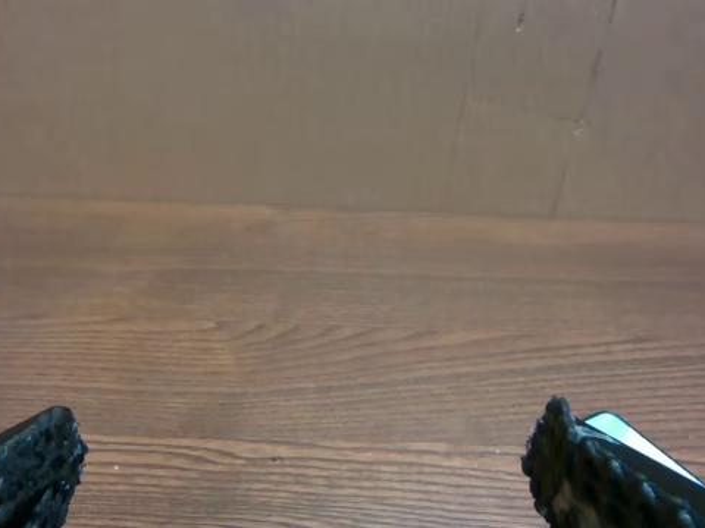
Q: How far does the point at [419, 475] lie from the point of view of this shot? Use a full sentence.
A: The point at [419, 475] is at a depth of 28.5 centimeters.
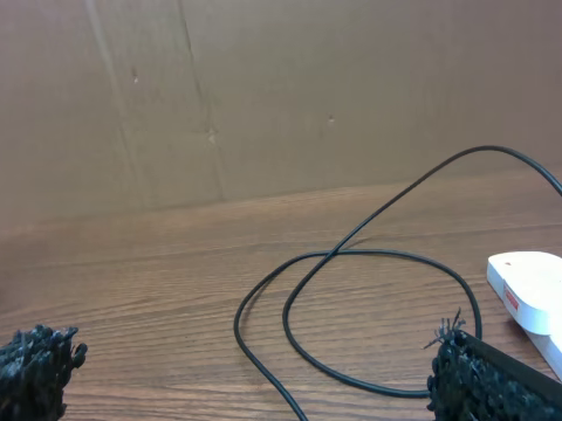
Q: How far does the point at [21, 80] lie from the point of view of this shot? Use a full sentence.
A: The point at [21, 80] is at a depth of 60.0 centimeters.
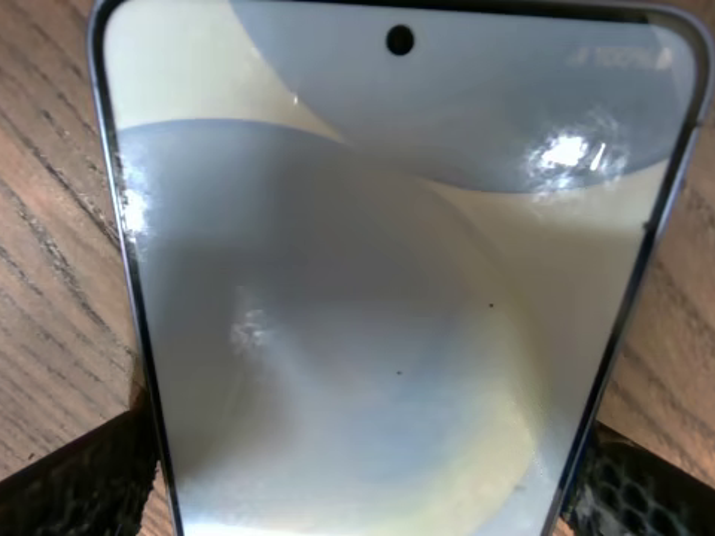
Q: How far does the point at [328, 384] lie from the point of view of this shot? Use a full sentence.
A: The point at [328, 384] is at a depth of 8.5 centimeters.
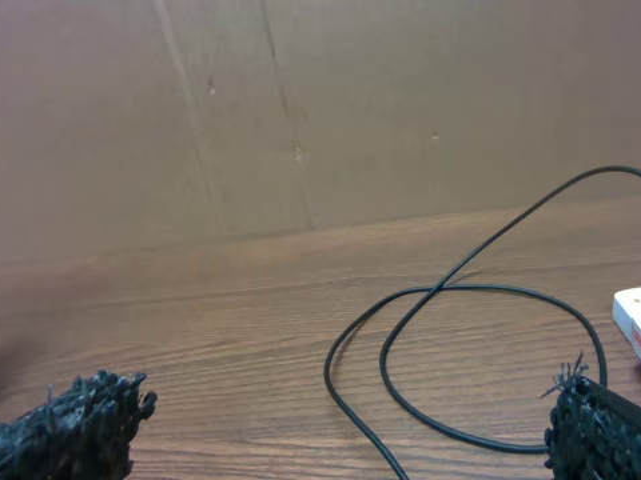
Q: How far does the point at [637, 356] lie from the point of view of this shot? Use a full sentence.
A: The point at [637, 356] is at a depth of 31.3 centimeters.
